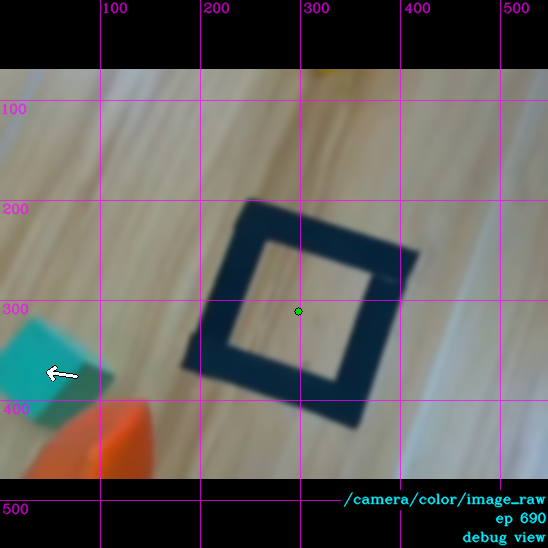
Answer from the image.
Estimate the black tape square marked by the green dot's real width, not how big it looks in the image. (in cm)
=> ~10.0 cm.
